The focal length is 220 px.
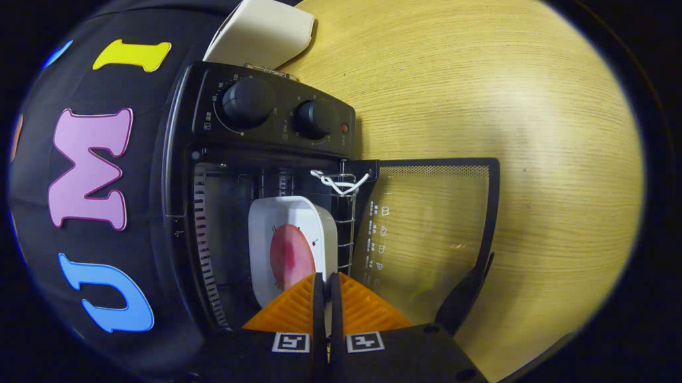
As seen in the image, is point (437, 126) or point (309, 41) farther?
point (309, 41)

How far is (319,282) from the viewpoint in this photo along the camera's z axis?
0.423ft

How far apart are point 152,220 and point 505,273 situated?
71.9 cm

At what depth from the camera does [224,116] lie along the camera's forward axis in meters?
0.113

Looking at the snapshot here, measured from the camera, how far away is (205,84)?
10.2 cm

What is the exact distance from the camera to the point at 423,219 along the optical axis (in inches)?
7.74

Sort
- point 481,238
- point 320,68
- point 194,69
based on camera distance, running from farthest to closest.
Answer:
point 320,68
point 481,238
point 194,69

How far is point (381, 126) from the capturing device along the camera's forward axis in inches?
9.14

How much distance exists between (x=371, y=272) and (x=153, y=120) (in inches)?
27.28

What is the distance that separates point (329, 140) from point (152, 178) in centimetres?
56.2

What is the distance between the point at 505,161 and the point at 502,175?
14mm

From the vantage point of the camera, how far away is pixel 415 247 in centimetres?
20.0

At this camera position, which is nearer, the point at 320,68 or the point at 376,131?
the point at 376,131

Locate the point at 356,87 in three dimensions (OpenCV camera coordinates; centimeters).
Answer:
(2.2, -15.2, 24.9)

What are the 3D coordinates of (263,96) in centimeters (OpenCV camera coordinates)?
(-5.0, -7.1, 12.3)

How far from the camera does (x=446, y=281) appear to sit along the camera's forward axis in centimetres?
17.7

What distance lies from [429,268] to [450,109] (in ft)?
0.587

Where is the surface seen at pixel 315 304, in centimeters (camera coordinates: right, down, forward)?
(-1.3, 7.0, 10.2)

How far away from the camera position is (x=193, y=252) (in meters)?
0.108

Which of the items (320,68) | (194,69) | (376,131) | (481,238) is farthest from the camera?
(320,68)

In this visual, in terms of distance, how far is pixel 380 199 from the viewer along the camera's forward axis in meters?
0.228

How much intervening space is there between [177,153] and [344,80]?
0.792 ft
